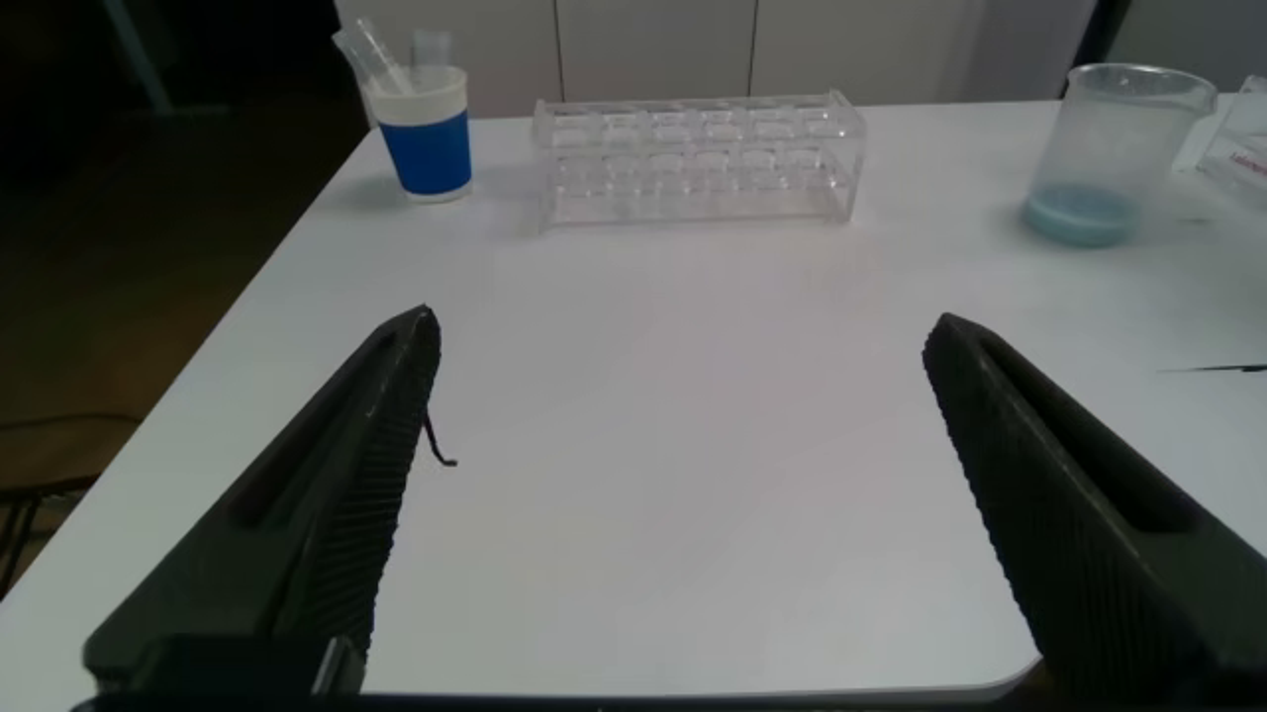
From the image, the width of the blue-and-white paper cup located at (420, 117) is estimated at 6 centimeters.
